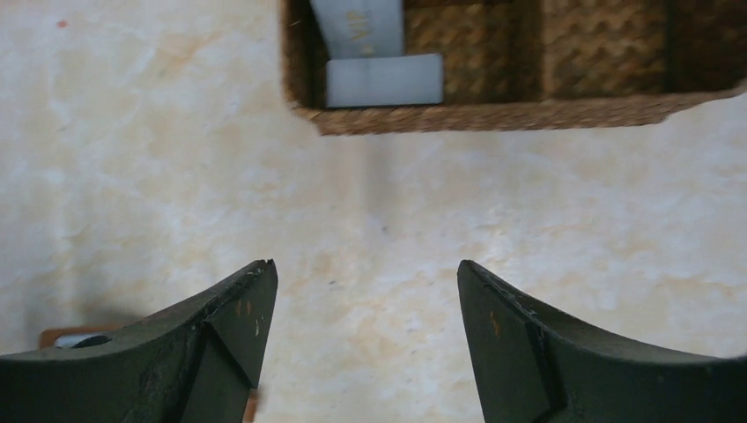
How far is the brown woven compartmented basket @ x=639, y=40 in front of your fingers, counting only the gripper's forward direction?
193 millimetres.

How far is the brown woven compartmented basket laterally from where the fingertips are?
198 millimetres to the right.

